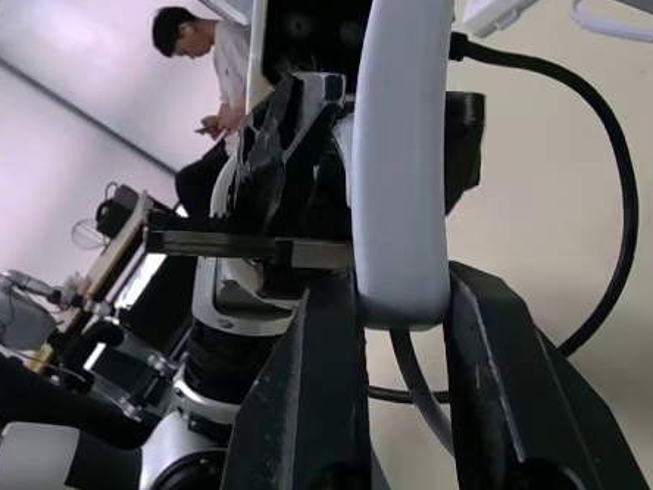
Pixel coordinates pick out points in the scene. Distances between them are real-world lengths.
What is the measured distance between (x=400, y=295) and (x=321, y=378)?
2.2 cm

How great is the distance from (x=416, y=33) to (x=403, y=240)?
34mm

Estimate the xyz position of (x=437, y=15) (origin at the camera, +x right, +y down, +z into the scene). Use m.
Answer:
(0.018, -0.037, 0.091)

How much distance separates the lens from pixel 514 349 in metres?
0.070

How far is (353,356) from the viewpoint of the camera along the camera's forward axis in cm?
7.1

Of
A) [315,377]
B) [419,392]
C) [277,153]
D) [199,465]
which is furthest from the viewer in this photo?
[199,465]

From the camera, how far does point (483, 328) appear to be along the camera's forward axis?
73mm

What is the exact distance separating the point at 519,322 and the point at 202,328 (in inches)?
10.20

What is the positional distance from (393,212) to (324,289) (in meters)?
0.015

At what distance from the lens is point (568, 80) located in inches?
9.05

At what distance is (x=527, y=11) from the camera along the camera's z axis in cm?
52.8

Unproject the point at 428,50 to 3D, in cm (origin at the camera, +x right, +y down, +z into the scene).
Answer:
(1.6, -3.1, 9.1)

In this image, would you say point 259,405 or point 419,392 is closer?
point 259,405

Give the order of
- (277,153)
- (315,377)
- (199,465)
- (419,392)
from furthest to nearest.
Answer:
1. (199,465)
2. (277,153)
3. (419,392)
4. (315,377)

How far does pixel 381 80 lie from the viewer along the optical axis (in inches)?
3.51

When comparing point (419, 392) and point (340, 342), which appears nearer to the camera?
point (340, 342)

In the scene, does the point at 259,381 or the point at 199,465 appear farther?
the point at 199,465

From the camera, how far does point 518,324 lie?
73 mm

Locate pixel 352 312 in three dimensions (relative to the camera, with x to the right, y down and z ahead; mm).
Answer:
(4, 9, 78)

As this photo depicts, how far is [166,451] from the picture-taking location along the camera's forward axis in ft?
1.042

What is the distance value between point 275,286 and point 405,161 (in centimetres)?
8.4

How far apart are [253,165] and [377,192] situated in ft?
0.338

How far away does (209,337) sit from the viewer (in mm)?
311
